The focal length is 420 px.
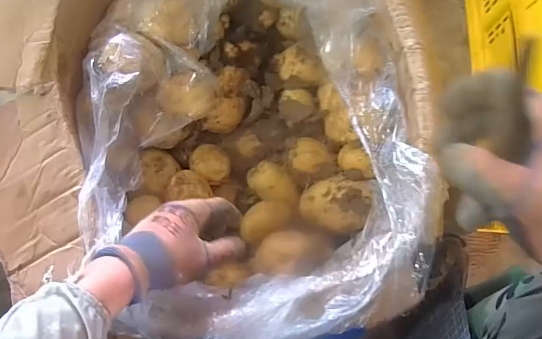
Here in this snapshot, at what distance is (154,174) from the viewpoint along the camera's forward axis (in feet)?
1.893

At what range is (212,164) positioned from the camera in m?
0.563

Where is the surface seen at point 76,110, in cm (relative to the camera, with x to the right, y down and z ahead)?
(-25.6, -8.7, 51.7)

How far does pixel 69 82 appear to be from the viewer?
20.15 inches

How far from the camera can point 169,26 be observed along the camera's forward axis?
0.510m

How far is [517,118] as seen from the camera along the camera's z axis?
191 mm

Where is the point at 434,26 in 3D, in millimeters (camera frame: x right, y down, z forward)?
(369, -349, 901)

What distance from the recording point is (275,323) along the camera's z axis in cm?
35.8

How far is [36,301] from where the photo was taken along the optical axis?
0.283 meters

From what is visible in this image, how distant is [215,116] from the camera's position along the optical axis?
567mm

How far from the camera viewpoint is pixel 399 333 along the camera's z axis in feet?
1.960

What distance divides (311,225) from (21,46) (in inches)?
18.01

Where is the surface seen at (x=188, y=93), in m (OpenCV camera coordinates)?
(-0.104, -0.098, 0.521)
